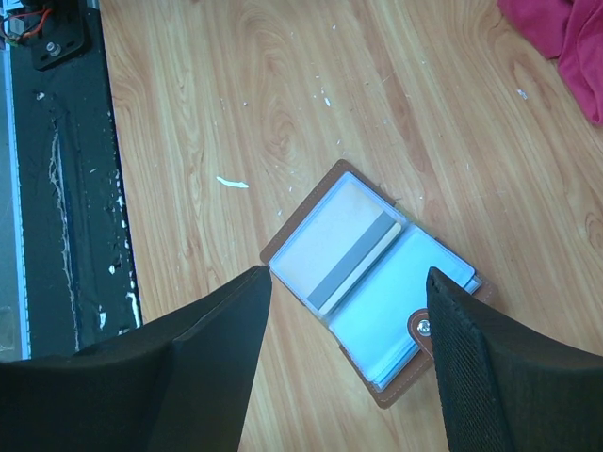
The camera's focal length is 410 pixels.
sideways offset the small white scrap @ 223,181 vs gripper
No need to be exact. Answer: Around 4 inches left.
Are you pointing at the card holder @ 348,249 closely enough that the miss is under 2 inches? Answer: no
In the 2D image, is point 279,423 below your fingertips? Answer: Yes.
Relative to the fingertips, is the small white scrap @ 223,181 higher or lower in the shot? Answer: The small white scrap @ 223,181 is higher in the shot.
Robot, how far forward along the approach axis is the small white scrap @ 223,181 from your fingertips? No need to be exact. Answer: Around 7 inches forward.
